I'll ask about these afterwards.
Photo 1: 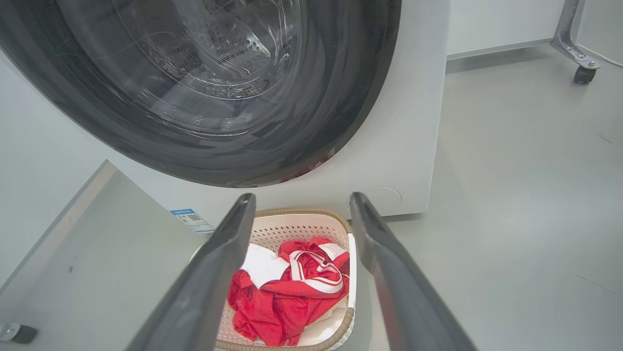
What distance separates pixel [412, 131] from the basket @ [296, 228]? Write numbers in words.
Twenty-eight centimetres.

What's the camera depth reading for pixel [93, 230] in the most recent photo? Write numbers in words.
Ninety-four centimetres.

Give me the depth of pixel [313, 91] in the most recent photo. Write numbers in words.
Thirty-three centimetres.

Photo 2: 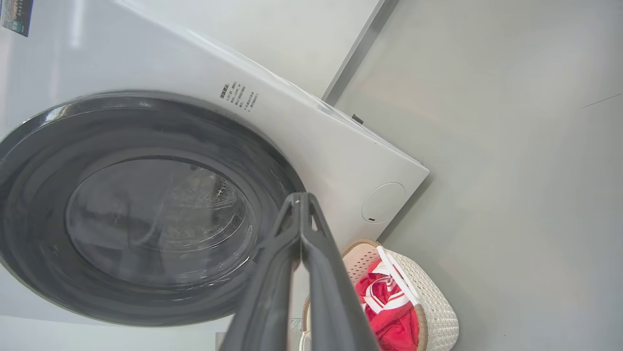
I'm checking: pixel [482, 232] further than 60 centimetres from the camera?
No.

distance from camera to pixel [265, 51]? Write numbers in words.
Eighty-eight centimetres.

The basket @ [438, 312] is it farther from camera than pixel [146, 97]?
Yes.

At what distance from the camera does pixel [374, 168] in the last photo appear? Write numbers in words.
Fifty centimetres.

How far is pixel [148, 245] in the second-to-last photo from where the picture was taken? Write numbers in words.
Seventy-nine centimetres.

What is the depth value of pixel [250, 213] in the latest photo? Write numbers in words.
Forty-six centimetres.

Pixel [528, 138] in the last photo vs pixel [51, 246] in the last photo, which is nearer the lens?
Pixel [51, 246] in the last photo.

